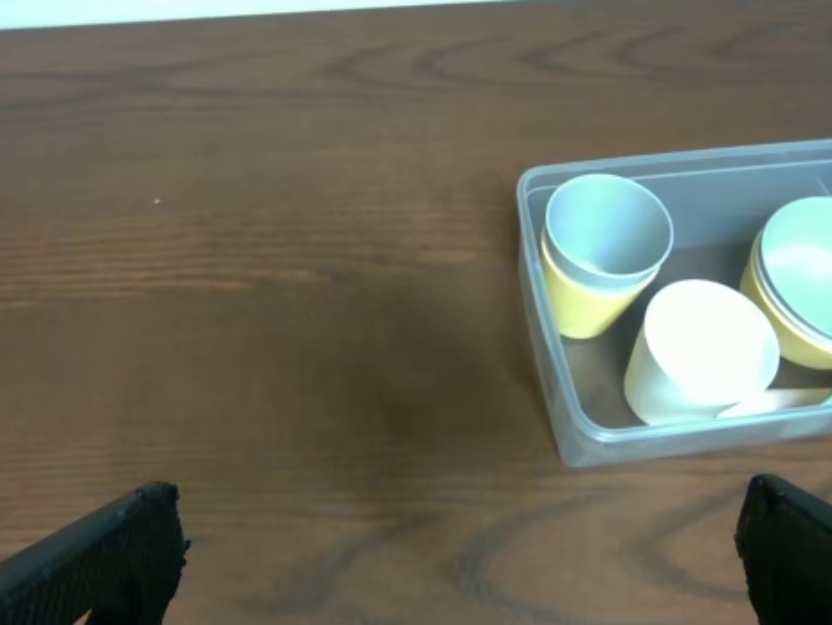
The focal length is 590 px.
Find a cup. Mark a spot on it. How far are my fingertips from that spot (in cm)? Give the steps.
Where the fingertips would meet: at (443, 509), depth ≈ 9.5 cm
Cup: at (607, 236), depth ≈ 38.1 cm
Forward = object depth − fingertip depth = 38.1 − 9.5 = 28.6 cm
Right of the fingertips ≈ 10.4 cm
Down from the fingertips ≈ -7.6 cm
Distance = √(forward² + right² + down²) = √(28.6² + 10.4² + (-7.6)²) = 31.4 cm
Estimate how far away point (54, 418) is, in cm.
39.4
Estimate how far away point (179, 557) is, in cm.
9.5
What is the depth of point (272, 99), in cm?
55.7
